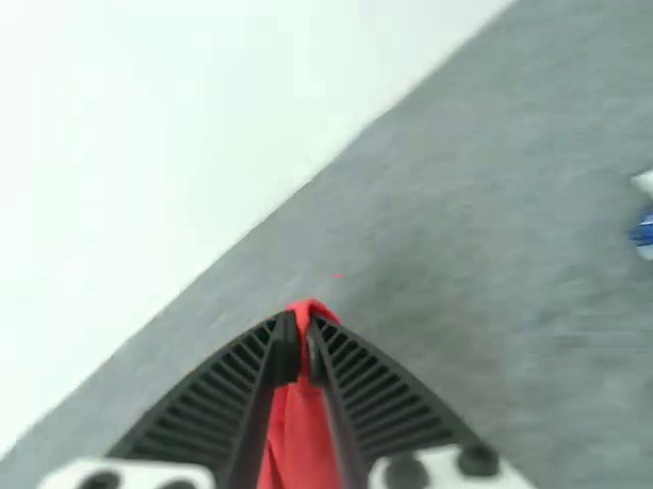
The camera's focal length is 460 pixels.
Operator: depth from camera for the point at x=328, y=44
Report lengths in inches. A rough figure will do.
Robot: Depth: 16 in.
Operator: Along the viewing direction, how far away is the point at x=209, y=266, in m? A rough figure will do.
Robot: I'd estimate 0.46 m.
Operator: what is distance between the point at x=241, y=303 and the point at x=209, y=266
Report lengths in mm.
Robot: The distance is about 62 mm.
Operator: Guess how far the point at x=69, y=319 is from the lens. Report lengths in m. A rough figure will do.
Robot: The point at x=69, y=319 sits about 0.40 m away.
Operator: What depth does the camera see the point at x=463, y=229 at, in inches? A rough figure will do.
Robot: 15 in from the camera.
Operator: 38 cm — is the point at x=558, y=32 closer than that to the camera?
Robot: No
